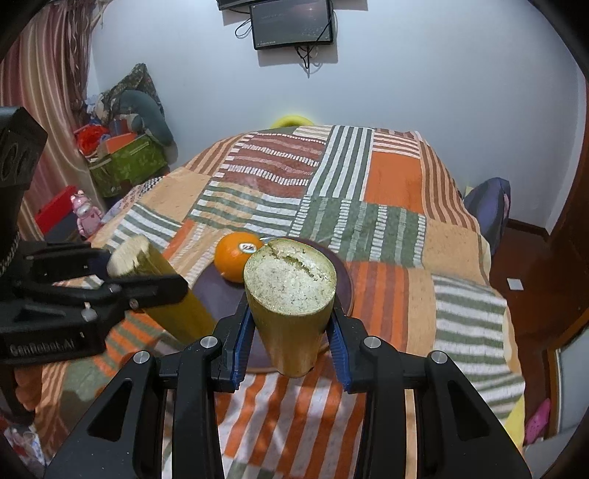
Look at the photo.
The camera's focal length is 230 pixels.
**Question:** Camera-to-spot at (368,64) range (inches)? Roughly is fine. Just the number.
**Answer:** 32

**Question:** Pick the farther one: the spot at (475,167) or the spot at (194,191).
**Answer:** spot at (475,167)

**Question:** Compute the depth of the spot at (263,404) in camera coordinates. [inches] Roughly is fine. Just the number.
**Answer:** 7

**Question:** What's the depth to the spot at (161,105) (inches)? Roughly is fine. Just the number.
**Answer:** 47

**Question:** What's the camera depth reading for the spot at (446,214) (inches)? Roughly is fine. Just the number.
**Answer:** 14

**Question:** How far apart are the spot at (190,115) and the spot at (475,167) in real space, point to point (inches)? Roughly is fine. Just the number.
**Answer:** 72

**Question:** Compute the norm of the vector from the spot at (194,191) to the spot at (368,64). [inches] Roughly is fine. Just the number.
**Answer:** 41

